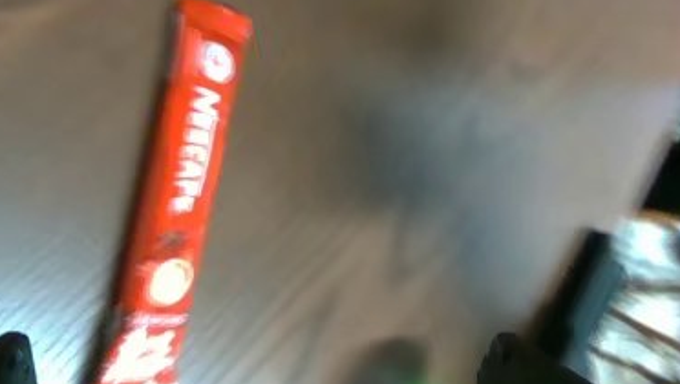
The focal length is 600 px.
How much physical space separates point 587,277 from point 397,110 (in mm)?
280

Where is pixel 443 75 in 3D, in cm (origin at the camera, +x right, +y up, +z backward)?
(5.9, 6.8, -35.4)

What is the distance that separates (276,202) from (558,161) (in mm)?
295

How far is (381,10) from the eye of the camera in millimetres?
305

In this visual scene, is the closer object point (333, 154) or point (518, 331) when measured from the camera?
point (333, 154)

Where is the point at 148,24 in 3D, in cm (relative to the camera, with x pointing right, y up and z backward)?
(-7.0, 6.1, -20.7)

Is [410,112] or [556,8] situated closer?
[410,112]

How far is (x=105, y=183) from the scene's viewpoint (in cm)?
20.3

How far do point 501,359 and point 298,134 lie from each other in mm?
190

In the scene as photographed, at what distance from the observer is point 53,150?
18.7 centimetres

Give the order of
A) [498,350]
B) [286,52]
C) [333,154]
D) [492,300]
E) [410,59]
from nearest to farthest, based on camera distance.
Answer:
[498,350] → [286,52] → [333,154] → [410,59] → [492,300]

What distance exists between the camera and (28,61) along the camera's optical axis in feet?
0.58

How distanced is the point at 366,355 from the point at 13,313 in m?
0.20

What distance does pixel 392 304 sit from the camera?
34.4 cm

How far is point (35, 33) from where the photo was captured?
0.581ft

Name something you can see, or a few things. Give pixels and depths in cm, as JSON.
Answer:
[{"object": "sachet", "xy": [170, 207], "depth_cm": 21.1}]

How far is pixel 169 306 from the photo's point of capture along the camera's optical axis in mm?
216

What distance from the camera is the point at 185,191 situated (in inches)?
8.44
